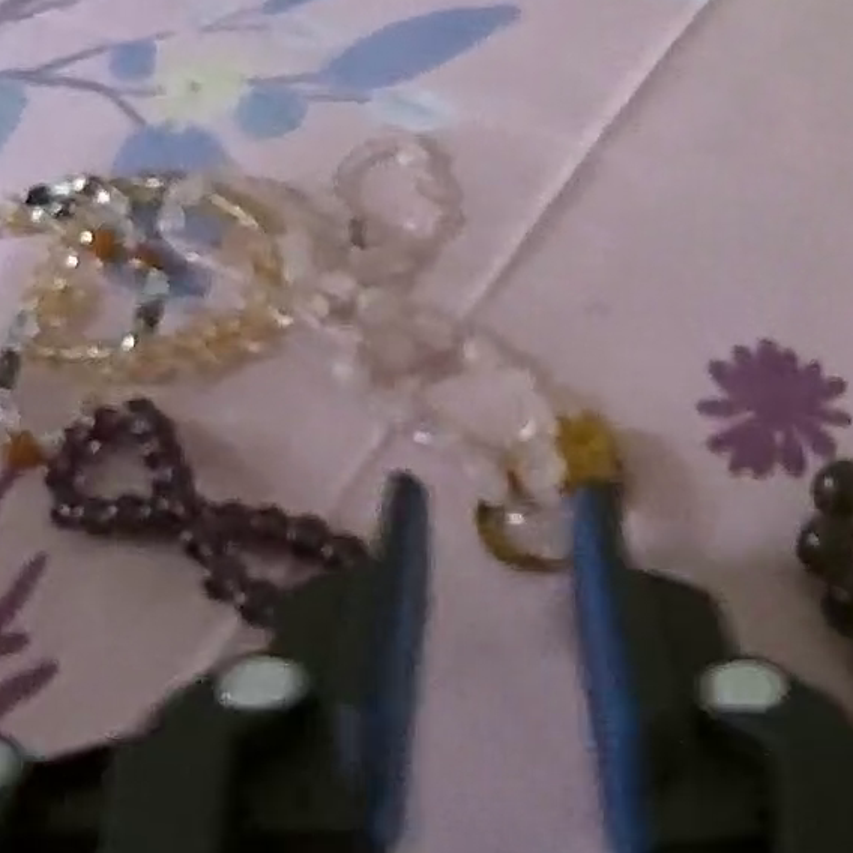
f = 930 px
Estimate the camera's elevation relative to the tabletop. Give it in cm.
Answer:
About 13.2 cm.
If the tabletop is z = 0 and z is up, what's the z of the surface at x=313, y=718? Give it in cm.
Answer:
About 5.4 cm.
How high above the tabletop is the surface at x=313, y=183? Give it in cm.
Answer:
About 0.0 cm.
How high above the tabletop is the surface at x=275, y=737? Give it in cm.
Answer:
About 5.6 cm.
